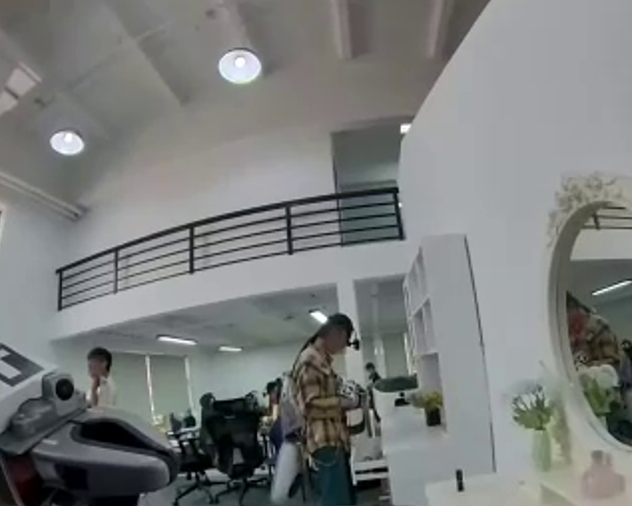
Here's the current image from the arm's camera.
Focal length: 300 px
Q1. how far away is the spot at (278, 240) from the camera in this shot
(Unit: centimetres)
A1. Close to 437.0 centimetres.

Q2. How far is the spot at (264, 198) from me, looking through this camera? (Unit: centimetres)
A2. 467.4 centimetres from the camera.

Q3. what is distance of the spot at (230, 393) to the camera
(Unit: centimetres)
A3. The camera is 548.8 centimetres from the spot at (230, 393).

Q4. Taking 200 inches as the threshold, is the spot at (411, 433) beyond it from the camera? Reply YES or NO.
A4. NO.

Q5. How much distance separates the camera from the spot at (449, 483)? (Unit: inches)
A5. Maybe 30.5 inches.

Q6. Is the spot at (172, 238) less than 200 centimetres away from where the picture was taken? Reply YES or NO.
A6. NO.

